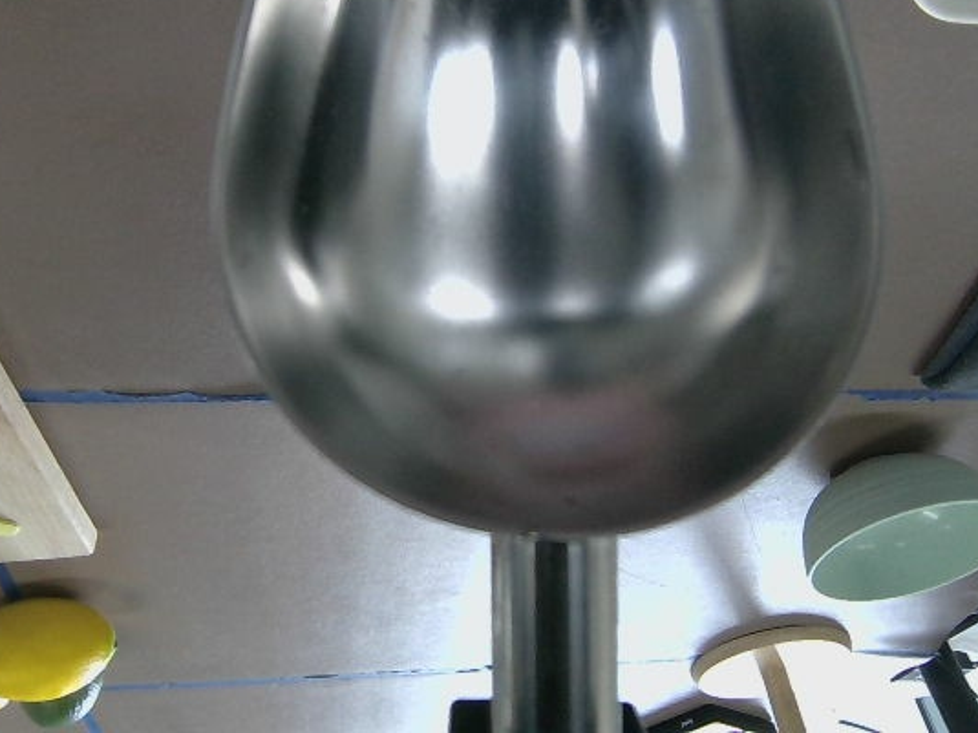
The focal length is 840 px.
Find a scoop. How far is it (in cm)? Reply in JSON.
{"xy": [543, 185], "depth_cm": 11.5}
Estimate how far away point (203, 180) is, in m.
0.344
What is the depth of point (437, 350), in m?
0.112
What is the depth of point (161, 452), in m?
0.475
